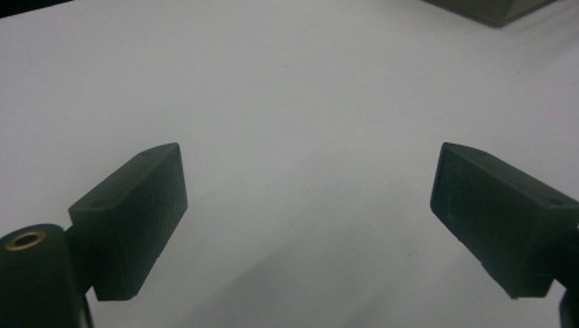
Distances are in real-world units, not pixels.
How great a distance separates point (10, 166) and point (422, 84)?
0.253m

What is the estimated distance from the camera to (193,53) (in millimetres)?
236

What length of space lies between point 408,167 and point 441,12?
200mm

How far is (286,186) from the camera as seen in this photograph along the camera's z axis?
147 mm

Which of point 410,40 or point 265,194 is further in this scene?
point 410,40

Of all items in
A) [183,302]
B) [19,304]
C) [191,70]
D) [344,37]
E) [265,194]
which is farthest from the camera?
[344,37]

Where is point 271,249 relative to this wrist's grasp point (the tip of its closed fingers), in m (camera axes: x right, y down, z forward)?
(-0.018, 0.034, 0.014)

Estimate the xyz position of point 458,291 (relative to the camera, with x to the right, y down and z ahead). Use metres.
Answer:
(0.064, 0.048, 0.112)

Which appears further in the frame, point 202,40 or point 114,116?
point 202,40

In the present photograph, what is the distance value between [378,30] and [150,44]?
0.194 meters

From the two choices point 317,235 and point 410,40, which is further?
point 410,40

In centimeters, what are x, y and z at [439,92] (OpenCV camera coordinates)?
(9.8, -4.7, 19.3)

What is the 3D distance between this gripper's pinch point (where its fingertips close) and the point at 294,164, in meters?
0.045

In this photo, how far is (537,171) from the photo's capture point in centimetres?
14.8

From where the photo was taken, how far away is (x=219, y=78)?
0.212 m

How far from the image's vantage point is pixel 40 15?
29.5 centimetres

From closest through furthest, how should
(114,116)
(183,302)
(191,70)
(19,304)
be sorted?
1. (19,304)
2. (183,302)
3. (114,116)
4. (191,70)

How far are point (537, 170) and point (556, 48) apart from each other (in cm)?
14.1

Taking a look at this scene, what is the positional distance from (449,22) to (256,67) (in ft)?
0.584

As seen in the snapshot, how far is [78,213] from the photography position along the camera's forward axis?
61mm

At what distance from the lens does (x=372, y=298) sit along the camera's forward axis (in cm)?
11.1

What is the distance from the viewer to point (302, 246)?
4.94 inches

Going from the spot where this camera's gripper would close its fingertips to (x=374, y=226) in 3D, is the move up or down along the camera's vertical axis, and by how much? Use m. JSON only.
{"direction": "down", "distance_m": 0.025}

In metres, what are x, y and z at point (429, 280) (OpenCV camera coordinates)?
(0.054, 0.045, 0.115)

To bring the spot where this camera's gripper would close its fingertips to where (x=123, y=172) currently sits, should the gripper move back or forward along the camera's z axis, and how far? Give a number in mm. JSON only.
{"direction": "back", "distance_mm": 35}

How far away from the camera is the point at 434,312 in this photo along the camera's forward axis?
4.23 inches

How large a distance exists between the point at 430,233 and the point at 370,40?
6.82 inches
